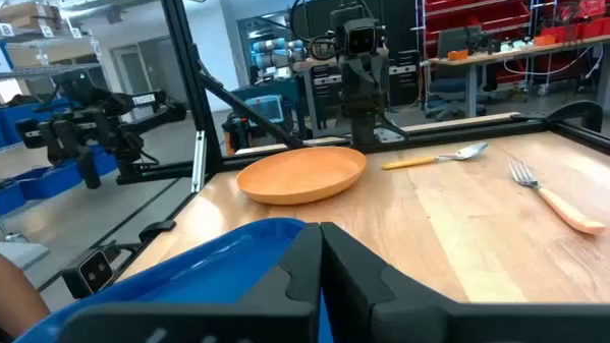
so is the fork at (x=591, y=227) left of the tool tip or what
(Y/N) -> N
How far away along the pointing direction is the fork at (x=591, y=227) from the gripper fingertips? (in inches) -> about 7.9 inches
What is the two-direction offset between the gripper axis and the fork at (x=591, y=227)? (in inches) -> right 11.9 inches, down 4.3 inches
